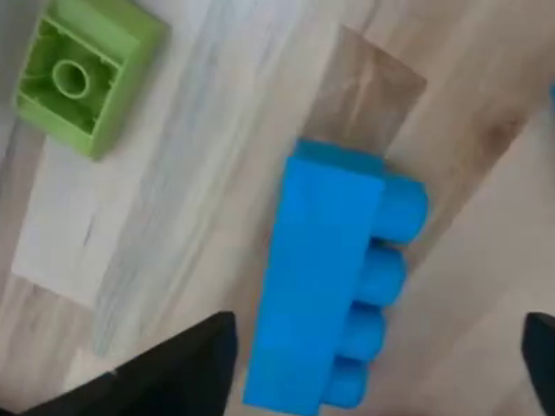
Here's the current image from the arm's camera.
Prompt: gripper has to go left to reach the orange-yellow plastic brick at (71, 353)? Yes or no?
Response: orange-yellow plastic brick not found

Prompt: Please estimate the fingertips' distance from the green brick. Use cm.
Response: 14.5 cm

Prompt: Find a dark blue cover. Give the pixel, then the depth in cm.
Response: no dark blue cover in this image

